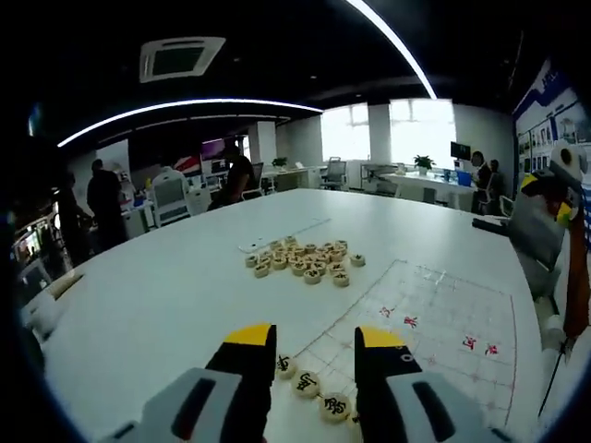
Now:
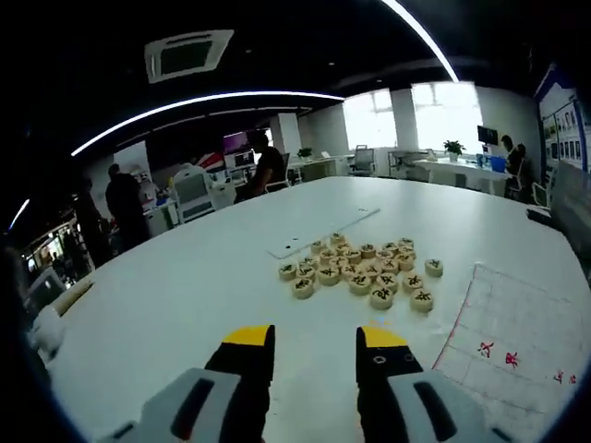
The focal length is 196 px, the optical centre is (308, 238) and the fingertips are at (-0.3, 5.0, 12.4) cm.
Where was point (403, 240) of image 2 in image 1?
[339, 241]
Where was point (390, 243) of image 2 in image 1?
[329, 242]
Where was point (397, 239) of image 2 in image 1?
[338, 240]
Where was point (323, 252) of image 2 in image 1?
[278, 248]
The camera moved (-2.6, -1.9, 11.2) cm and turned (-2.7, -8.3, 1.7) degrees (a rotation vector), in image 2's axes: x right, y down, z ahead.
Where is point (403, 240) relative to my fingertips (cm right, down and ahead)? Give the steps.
In image 1: (339, 241)
Lens distortion: too large to triangulate
Depth by eye ≈ 29.0 cm
Right of the camera ≈ 15.2 cm
Down from the camera ≈ 0.3 cm
Offset = (right, down, depth) − fingertips = (15.2, 0.3, 29.0) − (-0.3, 5.0, 12.4) = (15.5, -4.7, 16.6) cm
Between the fingers? no
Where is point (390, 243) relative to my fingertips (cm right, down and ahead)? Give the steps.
In image 1: (329, 242)
Lens distortion: too large to triangulate
Depth by eye ≈ 28.9 cm
Right of the camera ≈ 12.8 cm
Down from the camera ≈ 0.7 cm
Offset = (right, down, depth) − fingertips = (12.8, 0.7, 28.9) − (-0.3, 5.0, 12.4) = (13.1, -4.3, 16.5) cm
Between the fingers? no
